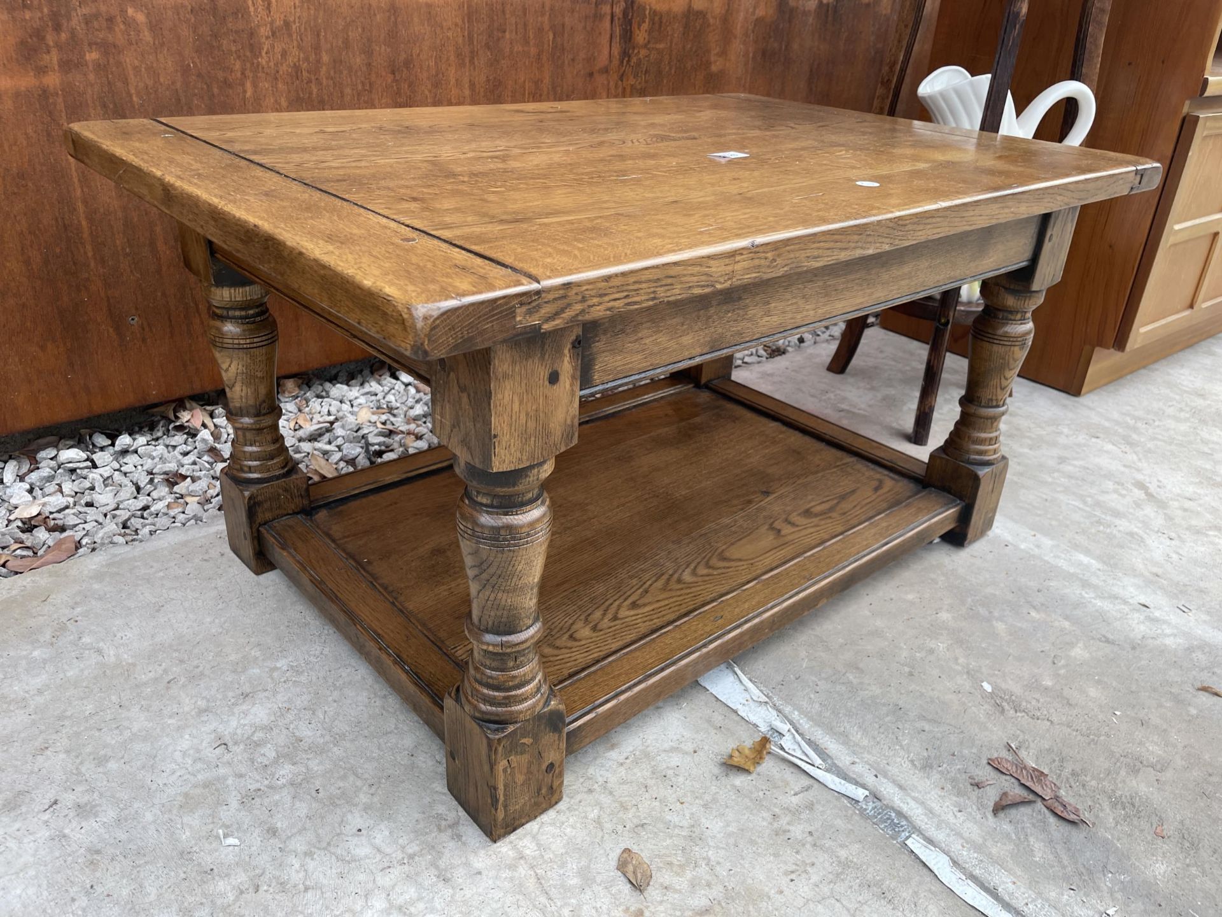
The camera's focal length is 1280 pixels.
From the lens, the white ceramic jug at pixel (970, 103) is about 1.941 meters away.
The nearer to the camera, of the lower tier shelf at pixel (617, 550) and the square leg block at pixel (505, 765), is the square leg block.
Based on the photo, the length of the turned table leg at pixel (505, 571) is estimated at 0.430 meters.
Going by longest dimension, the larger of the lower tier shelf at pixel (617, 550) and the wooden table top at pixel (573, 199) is the wooden table top.
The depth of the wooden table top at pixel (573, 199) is 1.181 meters.
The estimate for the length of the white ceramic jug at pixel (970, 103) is 0.270 meters.
